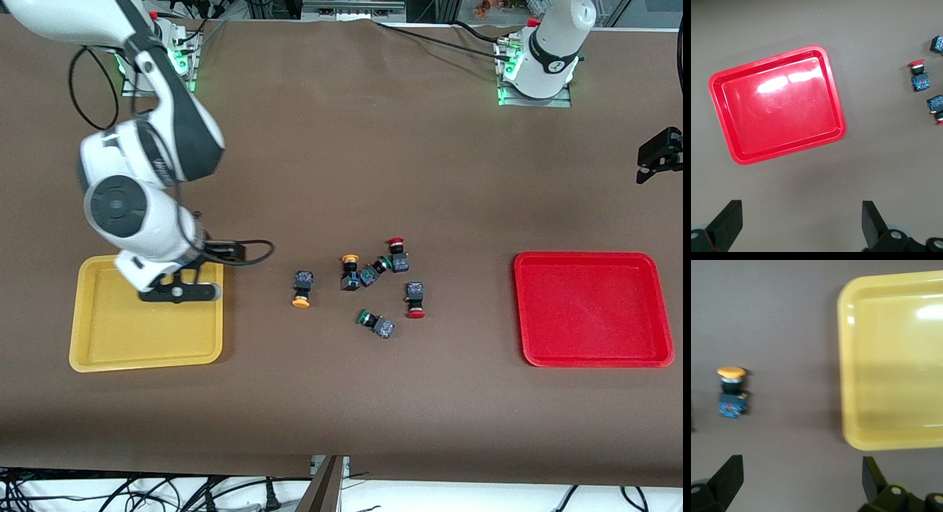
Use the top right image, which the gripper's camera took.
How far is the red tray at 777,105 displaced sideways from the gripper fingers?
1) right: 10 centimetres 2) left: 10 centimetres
2)
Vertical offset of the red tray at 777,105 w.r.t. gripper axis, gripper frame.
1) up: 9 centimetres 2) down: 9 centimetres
1)
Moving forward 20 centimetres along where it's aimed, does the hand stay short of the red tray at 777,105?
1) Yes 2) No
1)
